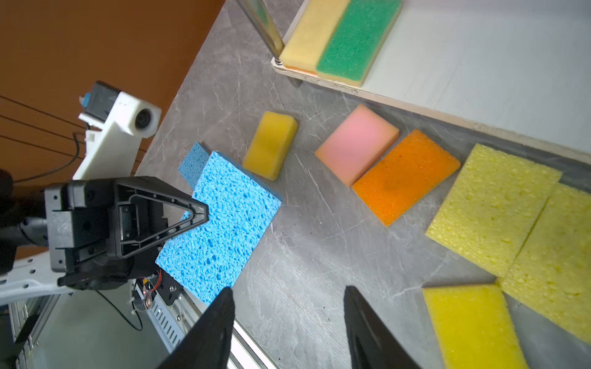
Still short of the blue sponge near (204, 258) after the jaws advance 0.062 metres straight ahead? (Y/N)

Y.

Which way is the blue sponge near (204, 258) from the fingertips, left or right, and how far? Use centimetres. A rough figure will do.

Something like 8 centimetres left.

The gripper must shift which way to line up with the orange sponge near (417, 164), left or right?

Going by the photo, right.

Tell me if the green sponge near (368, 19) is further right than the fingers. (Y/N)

Y.

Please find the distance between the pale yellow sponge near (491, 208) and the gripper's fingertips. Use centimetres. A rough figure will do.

My estimate: 27 centimetres.

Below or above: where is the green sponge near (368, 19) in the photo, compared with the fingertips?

The green sponge near (368, 19) appears above the fingertips in the photo.

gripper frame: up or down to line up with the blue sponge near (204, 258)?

For pointing at the blue sponge near (204, 258), the required vertical shift in the gripper's own frame is down.

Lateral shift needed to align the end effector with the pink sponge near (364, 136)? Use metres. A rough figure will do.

From here, 0.11 metres right.

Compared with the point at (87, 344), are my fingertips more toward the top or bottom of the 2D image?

The fingertips are nearer the top of the 2D image than the point at (87, 344).

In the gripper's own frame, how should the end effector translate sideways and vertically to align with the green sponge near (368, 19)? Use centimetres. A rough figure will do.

Move the gripper 11 centimetres right and 14 centimetres up.

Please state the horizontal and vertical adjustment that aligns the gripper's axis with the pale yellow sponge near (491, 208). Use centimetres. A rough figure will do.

Shift 23 centimetres right and 4 centimetres down.

